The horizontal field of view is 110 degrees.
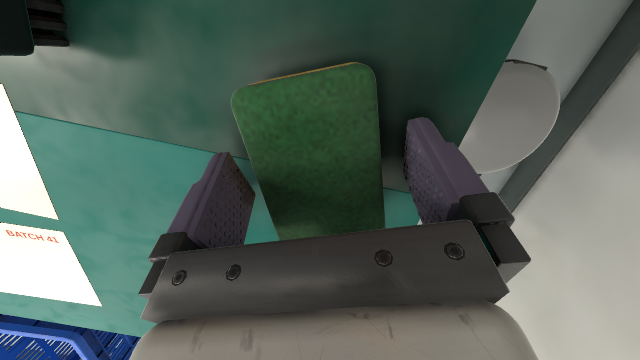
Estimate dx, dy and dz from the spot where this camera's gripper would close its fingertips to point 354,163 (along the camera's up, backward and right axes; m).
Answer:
(-0.002, 0.020, 0.017)

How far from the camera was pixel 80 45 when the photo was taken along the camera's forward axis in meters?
0.122

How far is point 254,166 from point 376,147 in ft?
0.200

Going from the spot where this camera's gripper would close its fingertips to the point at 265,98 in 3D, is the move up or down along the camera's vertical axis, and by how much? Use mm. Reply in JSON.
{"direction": "up", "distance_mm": 25}

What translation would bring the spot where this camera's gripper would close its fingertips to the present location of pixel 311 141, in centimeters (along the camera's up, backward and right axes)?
(0.8, 2.5, -0.4)

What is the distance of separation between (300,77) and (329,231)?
0.083 m

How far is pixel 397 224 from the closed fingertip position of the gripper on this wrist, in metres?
0.080

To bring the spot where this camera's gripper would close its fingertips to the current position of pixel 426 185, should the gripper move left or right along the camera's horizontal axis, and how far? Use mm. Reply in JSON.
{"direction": "right", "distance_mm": 46}

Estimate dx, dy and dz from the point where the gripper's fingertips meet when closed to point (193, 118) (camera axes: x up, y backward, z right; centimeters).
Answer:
(2.7, -0.6, -7.7)

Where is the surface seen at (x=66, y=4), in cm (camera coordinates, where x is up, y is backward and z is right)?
(8.8, -11.3, -12.7)

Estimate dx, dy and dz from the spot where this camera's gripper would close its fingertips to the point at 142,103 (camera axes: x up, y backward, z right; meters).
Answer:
(0.035, -0.004, -0.106)

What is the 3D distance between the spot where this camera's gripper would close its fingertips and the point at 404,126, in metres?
0.054

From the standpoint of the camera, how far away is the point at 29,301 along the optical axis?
0.244m

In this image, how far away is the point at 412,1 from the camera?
0.344ft

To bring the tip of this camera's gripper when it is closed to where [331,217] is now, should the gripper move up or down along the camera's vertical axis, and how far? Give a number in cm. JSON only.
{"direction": "down", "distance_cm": 3.1}

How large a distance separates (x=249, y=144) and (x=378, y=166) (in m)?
0.064

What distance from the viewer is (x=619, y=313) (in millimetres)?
569

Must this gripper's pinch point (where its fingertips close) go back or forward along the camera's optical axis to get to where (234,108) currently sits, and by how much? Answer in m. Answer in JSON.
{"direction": "back", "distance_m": 0.030}

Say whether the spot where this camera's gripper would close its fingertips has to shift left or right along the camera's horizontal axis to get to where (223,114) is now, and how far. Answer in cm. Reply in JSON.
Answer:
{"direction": "left", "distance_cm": 5.8}

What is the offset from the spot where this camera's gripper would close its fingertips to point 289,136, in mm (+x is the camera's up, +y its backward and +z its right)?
(10, 25, -15)
